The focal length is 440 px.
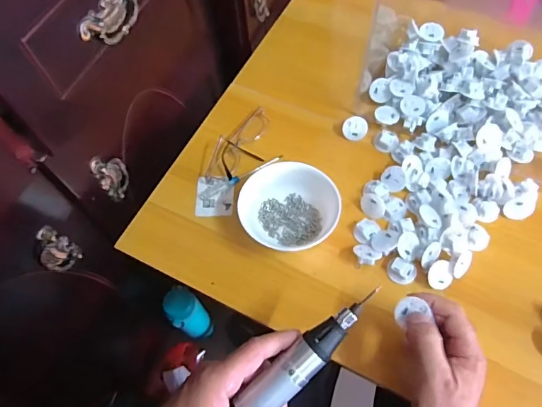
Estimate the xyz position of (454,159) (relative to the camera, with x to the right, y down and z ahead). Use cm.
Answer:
(22.9, -5.4, 54.8)

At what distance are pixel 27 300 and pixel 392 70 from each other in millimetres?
553

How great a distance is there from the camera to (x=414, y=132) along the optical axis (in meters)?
0.57

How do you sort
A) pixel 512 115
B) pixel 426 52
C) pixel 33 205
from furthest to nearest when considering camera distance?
pixel 426 52 → pixel 512 115 → pixel 33 205

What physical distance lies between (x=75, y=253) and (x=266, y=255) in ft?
0.76

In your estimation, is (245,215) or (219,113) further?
(219,113)

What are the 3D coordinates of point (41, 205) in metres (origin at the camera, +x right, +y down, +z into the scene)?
(-0.253, 0.003, 0.485)

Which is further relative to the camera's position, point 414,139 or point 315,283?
point 414,139

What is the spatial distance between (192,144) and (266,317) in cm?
26.0

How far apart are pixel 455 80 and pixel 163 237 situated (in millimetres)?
433

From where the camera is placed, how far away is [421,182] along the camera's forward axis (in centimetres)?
54.1

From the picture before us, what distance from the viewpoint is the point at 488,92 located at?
22.31 inches

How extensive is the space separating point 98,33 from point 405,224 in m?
0.39

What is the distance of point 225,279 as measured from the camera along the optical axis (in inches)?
20.37

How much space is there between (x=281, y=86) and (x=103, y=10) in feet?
1.14

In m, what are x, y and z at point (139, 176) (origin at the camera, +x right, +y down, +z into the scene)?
(-0.180, -0.036, 0.603)

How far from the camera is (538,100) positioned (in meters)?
0.56

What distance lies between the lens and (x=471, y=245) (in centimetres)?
50.9

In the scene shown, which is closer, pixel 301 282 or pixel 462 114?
pixel 301 282

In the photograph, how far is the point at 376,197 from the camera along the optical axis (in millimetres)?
535

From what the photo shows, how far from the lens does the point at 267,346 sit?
0.37 meters

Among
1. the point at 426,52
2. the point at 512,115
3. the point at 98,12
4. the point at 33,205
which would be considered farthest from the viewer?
the point at 426,52

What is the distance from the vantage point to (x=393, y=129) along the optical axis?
60.2 centimetres
